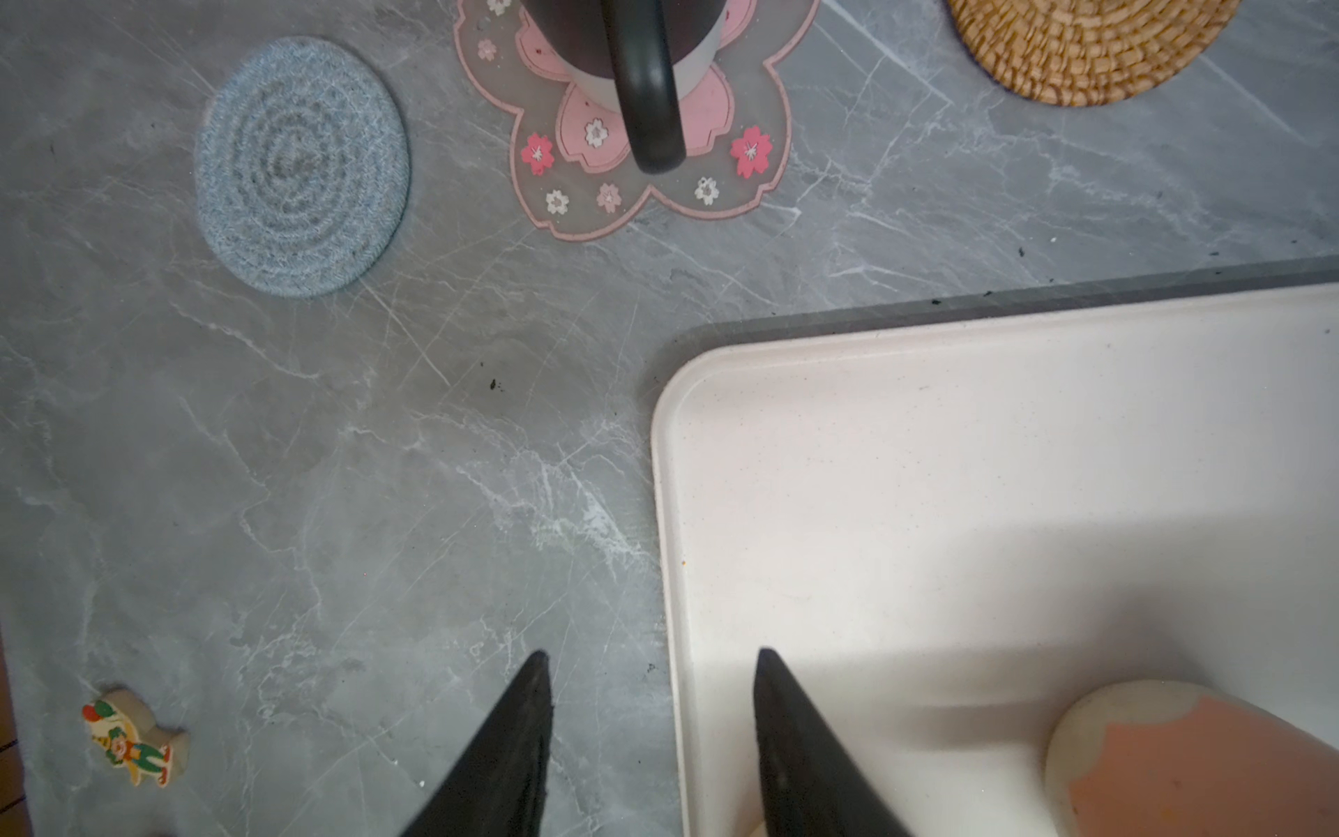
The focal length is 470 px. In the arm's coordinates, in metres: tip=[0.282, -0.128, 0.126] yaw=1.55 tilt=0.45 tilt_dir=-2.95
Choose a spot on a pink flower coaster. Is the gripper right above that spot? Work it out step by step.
Pink flower coaster: pixel (747, 155)
Spot straight below the gripper: (674, 530)
Gap right in the picture ≈ 0.031 m
Gap up in the picture ≈ 0.147 m
Picture right, in the arm's axes = (cos(yaw), sin(yaw)) = (cos(1.55), sin(1.55)) = (0.021, 1.000)
Picture up, in the arm's axes = (-sin(yaw), cos(yaw)) = (-1.000, 0.021)
Move = gap right × picture right + gap up × picture up = 0.031 × (0.021, 1.000) + 0.147 × (-1.000, 0.021) = (-0.146, 0.034) m
Goal = tip + move = (0.282, -0.128) + (-0.146, 0.034) = (0.136, -0.094) m
Distance to move = √((-0.146)² + 0.034²) = 0.150 m
Lined up (within 0.02 m)? 0.150 ≥ 0.02, so no
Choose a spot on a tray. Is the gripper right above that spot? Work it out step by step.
Tray: pixel (942, 471)
Spot straight below the gripper: (674, 530)
Gap right in the picture ≈ 0.111 m
Gap up in the picture ≈ 0.024 m
Picture right, in the arm's axes = (cos(yaw), sin(yaw)) = (cos(1.55), sin(1.55)) = (0.021, 1.000)
Picture up, in the arm's axes = (-sin(yaw), cos(yaw)) = (-1.000, 0.021)
Move = gap right × picture right + gap up × picture up = 0.111 × (0.021, 1.000) + 0.024 × (-1.000, 0.021) = (-0.022, 0.112) m
Goal = tip + move = (0.282, -0.128) + (-0.022, 0.112) = (0.260, -0.016) m
Distance to move = √((-0.022)² + 0.112²) = 0.114 m
Lined up (within 0.02 m)? 0.114 ≥ 0.02, so no
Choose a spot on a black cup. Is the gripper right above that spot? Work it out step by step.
Black cup: pixel (637, 72)
Spot straight below the gripper: (674, 530)
Gap right in the picture ≈ -0.005 m
Gap up in the picture ≈ 0.128 m
Picture right, in the arm's axes = (cos(yaw), sin(yaw)) = (cos(1.55), sin(1.55)) = (0.021, 1.000)
Picture up, in the arm's axes = (-sin(yaw), cos(yaw)) = (-1.000, 0.021)
Move = gap right × picture right + gap up × picture up = -0.005 × (0.021, 1.000) + 0.128 × (-1.000, 0.021) = (-0.128, -0.002) m
Goal = tip + move = (0.282, -0.128) + (-0.128, -0.002) = (0.154, -0.130) m
Distance to move = √((-0.128)² + (-0.002)²) = 0.128 m
Lined up (within 0.02 m)? 0.128 ≥ 0.02, so no
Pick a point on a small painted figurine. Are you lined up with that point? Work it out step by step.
Small painted figurine: pixel (134, 736)
Spot straight below the gripper: (674, 530)
Gap right in the picture ≈ -0.275 m
Gap up in the picture ≈ -0.107 m
Picture right, in the arm's axes = (cos(yaw), sin(yaw)) = (cos(1.55), sin(1.55)) = (0.021, 1.000)
Picture up, in the arm's axes = (-sin(yaw), cos(yaw)) = (-1.000, 0.021)
Move = gap right × picture right + gap up × picture up = -0.275 × (0.021, 1.000) + (-0.107) × (-1.000, 0.021) = (0.101, -0.277) m
Goal = tip + move = (0.282, -0.128) + (0.101, -0.277) = (0.383, -0.405) m
Distance to move = √(0.101² + (-0.277)²) = 0.295 m
Lined up (within 0.02 m)? 0.295 ≥ 0.02, so no
